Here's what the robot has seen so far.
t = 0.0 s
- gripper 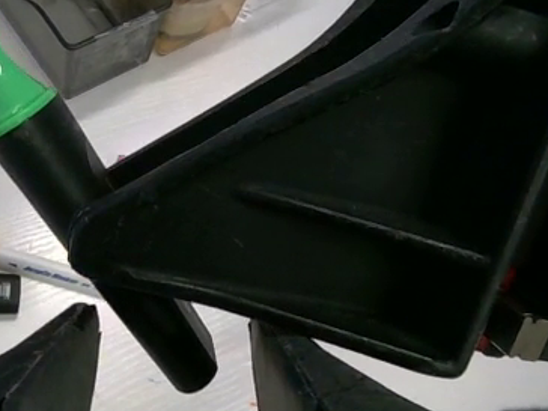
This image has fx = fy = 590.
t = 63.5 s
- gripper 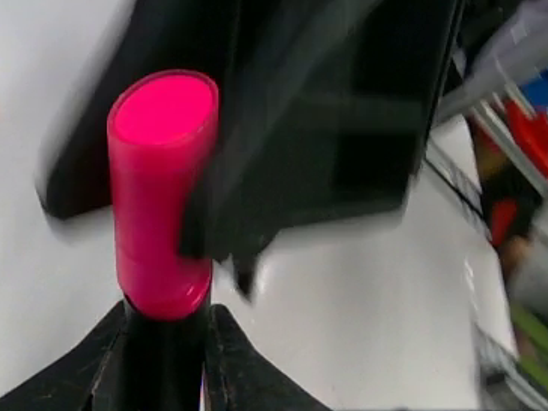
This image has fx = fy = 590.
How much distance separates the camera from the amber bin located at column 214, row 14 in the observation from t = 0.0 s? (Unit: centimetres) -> 43.1
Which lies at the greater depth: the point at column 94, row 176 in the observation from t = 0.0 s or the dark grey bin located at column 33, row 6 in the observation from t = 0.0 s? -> dark grey bin located at column 33, row 6 in the observation from t = 0.0 s
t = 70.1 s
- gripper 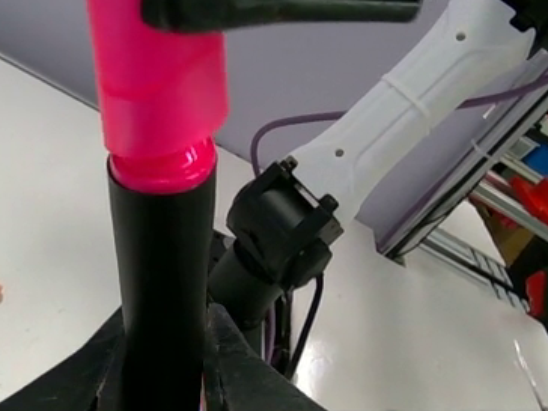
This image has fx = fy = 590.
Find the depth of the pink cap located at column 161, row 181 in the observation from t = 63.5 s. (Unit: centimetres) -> 8.5
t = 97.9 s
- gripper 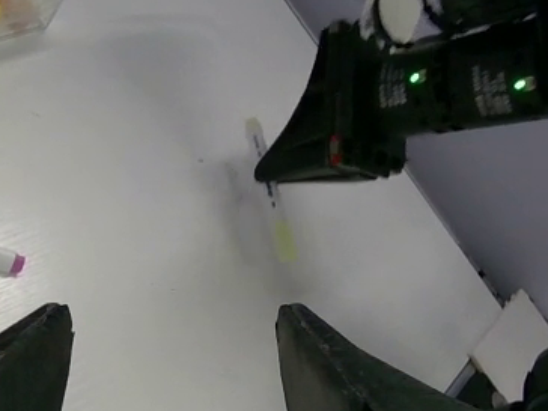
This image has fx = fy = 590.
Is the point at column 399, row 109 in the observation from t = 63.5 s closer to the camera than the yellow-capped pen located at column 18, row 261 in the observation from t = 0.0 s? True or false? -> True.
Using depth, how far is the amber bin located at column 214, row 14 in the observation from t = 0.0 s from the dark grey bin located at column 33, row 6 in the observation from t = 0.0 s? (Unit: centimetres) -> 13.5
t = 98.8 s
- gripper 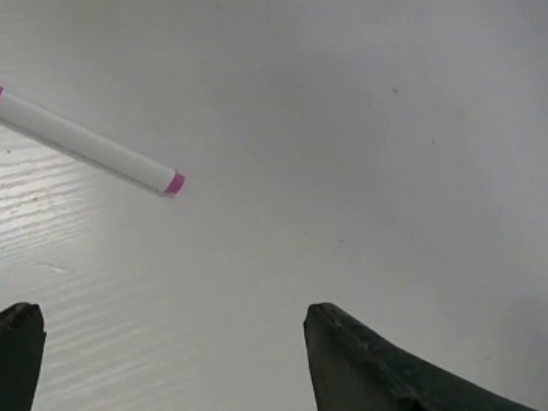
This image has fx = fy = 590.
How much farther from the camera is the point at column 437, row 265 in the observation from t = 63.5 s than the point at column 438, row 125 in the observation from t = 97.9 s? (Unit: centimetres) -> 46.7
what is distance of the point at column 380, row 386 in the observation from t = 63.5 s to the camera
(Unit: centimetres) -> 60.0
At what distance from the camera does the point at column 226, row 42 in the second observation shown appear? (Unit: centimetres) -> 14.3
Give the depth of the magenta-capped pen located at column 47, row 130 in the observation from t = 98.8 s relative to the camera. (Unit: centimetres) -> 25.7
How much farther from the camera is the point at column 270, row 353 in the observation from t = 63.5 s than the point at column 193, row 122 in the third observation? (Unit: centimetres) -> 42.1
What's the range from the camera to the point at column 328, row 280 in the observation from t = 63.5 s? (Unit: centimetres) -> 62.3
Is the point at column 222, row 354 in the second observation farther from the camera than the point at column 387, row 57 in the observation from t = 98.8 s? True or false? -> False.
